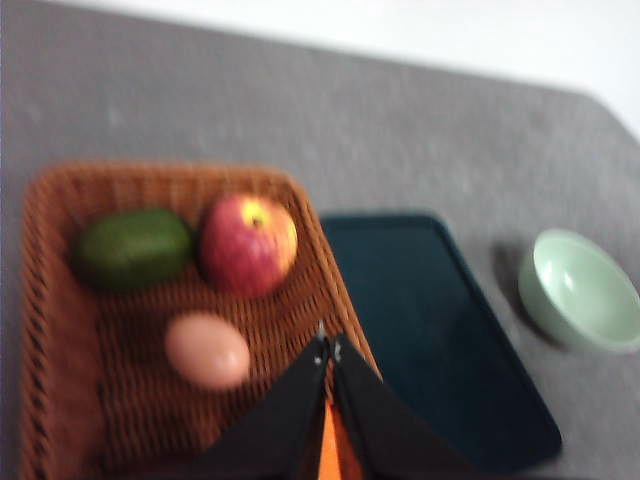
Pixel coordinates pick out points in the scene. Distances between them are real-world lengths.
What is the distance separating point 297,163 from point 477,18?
1.503ft

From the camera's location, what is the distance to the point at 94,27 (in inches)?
20.16

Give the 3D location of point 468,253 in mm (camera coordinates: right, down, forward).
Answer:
(154, 16, 517)

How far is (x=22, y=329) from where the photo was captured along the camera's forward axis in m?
0.30

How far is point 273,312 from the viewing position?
14.38 inches

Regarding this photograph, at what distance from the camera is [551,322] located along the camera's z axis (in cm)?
46.1

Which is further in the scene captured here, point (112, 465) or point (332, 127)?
point (332, 127)

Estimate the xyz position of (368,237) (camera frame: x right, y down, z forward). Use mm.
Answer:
(37, -2, 469)

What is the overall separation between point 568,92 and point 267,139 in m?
0.76

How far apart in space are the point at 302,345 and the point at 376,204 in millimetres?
215

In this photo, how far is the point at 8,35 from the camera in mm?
455

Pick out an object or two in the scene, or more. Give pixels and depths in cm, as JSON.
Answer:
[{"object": "basket", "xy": [60, 401], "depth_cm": 23.5}, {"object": "egg", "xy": [207, 350], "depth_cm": 28.6}]

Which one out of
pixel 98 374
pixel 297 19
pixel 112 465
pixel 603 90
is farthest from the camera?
pixel 603 90

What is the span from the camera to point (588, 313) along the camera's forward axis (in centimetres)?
52.4

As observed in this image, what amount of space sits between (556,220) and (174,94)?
0.51 m

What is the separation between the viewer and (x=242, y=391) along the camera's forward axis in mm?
318

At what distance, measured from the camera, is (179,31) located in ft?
1.87

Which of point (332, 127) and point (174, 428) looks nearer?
point (174, 428)
